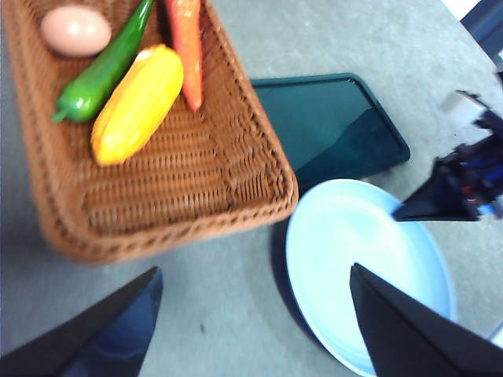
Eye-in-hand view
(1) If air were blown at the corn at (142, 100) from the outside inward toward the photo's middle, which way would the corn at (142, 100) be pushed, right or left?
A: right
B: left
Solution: A
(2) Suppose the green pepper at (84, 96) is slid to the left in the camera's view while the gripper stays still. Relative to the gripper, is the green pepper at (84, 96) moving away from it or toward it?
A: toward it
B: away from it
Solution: B
